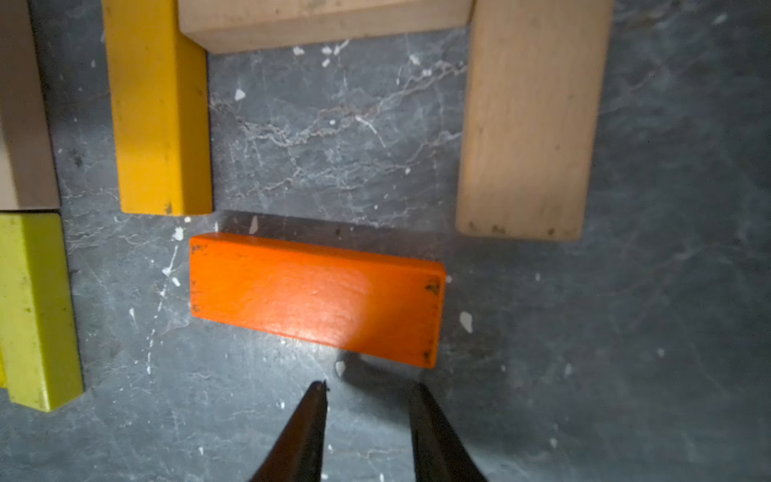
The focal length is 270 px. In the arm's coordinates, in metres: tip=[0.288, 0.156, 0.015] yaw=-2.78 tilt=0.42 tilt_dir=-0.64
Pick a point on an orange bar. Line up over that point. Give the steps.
Orange bar: pixel (316, 295)
Where the gripper would land: (378, 381)
Offset right in the picture ≈ -0.016 m
Offset up in the picture ≈ 0.035 m
Picture right, in the arm's axes = (cos(yaw), sin(yaw)) = (cos(-2.78), sin(-2.78)) = (-0.935, -0.354)
Picture up, in the arm's axes = (-sin(yaw), cos(yaw)) = (0.354, -0.935)
Move = offset right · picture right + offset up · picture up = -0.016 · (-0.935, -0.354) + 0.035 · (0.354, -0.935) = (0.027, -0.027) m
Goal = tip + move = (0.288, 0.156) + (0.027, -0.027) = (0.315, 0.129) m
Distance to move = √(0.027² + (-0.027)²) = 0.038 m
Already lined up (within 0.02 m)? 0.038 ≥ 0.02, so no
